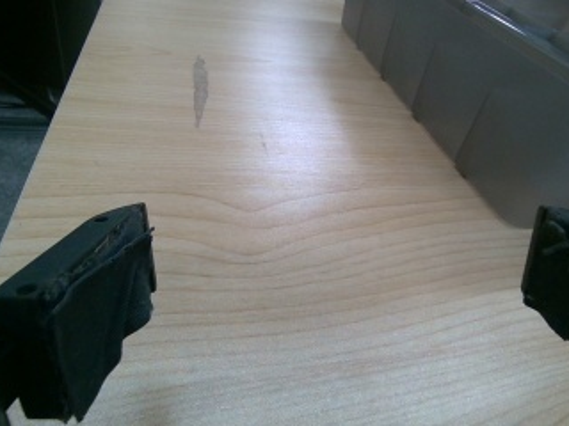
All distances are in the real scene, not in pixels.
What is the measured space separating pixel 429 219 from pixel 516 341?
0.215ft

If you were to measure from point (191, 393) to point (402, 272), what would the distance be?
0.306 ft

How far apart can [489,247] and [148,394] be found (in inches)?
6.14

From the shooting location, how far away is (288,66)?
0.947 ft

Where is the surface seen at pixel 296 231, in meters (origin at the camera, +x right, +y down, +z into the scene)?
(0.005, 0.008, 0.166)

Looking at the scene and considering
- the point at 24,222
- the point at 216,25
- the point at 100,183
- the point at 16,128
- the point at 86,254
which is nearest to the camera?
the point at 86,254

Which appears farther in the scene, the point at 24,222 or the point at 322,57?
the point at 322,57

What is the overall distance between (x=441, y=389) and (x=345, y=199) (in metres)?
0.09

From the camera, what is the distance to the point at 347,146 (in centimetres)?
22.2

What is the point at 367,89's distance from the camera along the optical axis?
28.2 cm

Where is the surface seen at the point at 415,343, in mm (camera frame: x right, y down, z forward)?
(47, 47, 135)

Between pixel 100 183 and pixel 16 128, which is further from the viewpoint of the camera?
pixel 16 128

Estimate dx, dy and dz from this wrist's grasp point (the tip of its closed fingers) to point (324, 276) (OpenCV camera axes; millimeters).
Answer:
(1, 18, 39)

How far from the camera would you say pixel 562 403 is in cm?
12.8

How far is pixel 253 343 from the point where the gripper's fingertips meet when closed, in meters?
0.05

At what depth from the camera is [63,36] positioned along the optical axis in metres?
1.08

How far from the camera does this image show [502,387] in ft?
0.42

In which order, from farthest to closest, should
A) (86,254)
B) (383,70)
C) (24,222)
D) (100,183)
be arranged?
(383,70)
(100,183)
(24,222)
(86,254)

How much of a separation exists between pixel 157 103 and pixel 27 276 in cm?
17.8

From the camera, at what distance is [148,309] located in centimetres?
8.7

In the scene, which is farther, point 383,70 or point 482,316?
point 383,70

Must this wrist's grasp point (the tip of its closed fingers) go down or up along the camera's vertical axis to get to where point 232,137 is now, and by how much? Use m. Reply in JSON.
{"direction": "up", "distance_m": 0.047}

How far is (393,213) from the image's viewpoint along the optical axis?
18.5 cm

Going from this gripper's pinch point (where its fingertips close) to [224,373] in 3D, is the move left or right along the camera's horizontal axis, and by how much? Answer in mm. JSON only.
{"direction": "left", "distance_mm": 32}

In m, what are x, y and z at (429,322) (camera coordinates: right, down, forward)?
(0.055, 0.041, 0.143)

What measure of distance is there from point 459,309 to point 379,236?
4.4cm

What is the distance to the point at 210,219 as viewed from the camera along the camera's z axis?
16.3 cm
